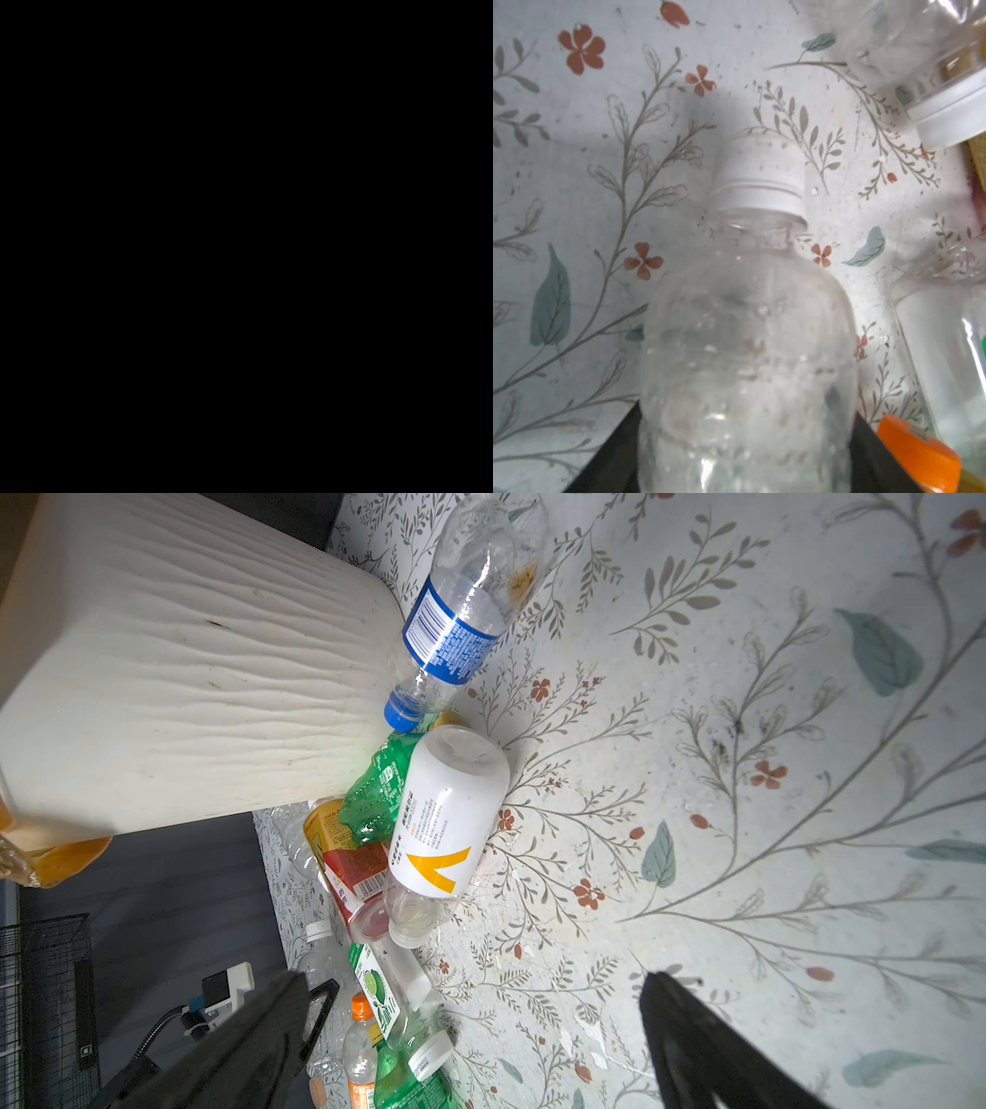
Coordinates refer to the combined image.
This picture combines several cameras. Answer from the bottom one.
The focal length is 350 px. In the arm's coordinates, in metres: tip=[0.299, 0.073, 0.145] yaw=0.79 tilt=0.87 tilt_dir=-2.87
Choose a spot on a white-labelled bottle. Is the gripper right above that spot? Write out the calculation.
White-labelled bottle: pixel (446, 817)
Going straight down, the gripper lands at: (650, 876)
Offset right in the picture ≈ -0.099 m
Offset up in the picture ≈ 0.027 m
Picture right, in the arm's axes = (cos(yaw), sin(yaw)) = (cos(0.79), sin(0.79)) = (0.704, 0.710)
Picture up, in the arm's axes = (-sin(yaw), cos(yaw)) = (-0.710, 0.704)
Move = offset right · picture right + offset up · picture up = -0.099 · (0.704, 0.710) + 0.027 · (-0.710, 0.704) = (-0.089, -0.051) m
Goal = tip + move = (0.299, 0.073) + (-0.089, -0.051) = (0.210, 0.022) m
Distance to move = √((-0.089)² + (-0.051)²) = 0.103 m
Lined up (within 0.02 m)? 0.103 ≥ 0.02, so no
